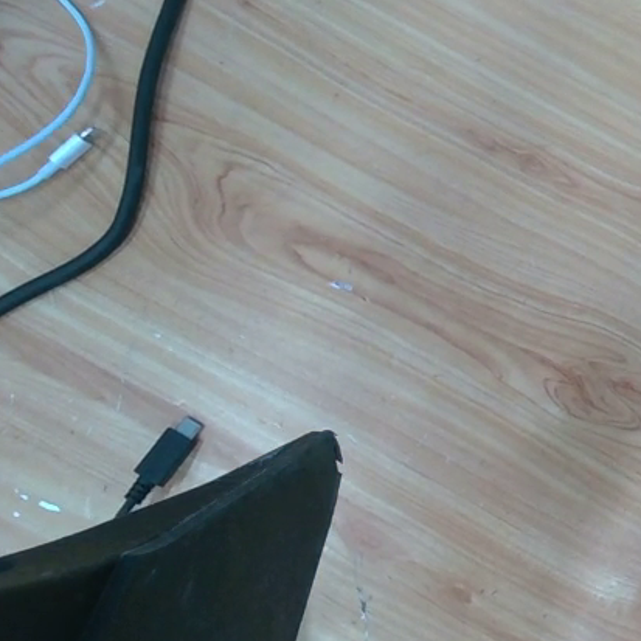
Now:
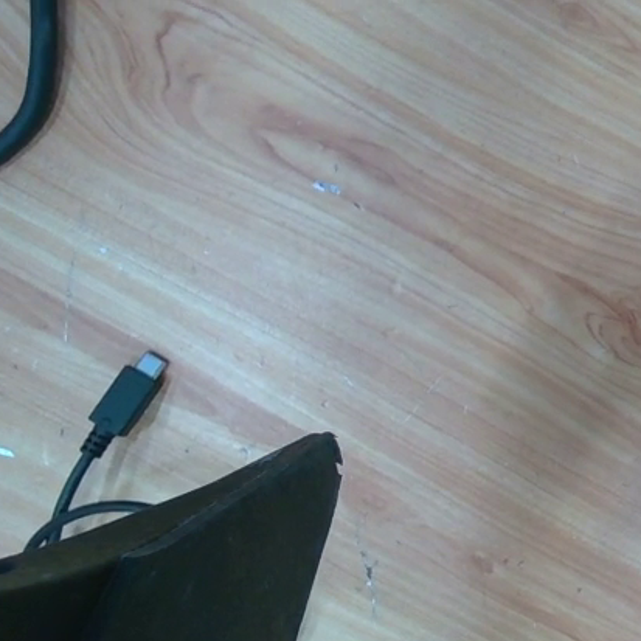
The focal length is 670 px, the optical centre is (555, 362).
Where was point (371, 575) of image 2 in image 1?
[365, 608]
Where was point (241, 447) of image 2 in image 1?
hidden
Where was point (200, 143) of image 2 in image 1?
[244, 254]
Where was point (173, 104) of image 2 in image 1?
[225, 226]
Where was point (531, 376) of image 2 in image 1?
[501, 430]
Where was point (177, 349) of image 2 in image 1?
[211, 415]
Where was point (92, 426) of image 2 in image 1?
[136, 477]
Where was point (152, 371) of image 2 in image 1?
[189, 433]
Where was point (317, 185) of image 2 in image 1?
[334, 284]
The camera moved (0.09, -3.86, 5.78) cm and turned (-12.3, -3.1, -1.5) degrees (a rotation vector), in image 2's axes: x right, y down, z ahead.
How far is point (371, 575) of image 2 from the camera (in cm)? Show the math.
Match in image 1: (365, 608)
Lens distortion: small
With the camera's turn undone = (365, 608) rotated by (12.3, 3.1, 1.5) degrees = (408, 448)
Shift in y = 448 - 575 = -127 px
Pixels from centre = 448 - 362 = 86 px
Depth = (focal length * move down - pixels from centre * move ahead) / shift = (670 * (-3.86) - 86 * 5.78) / (-127) = (-2586.2 - 497.08) / (-127) = -3083.28 / (-127) = 24.3 cm
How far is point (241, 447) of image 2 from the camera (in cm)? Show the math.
Match in image 1: hidden, so can't triangulate
Depth: about 23.8 cm
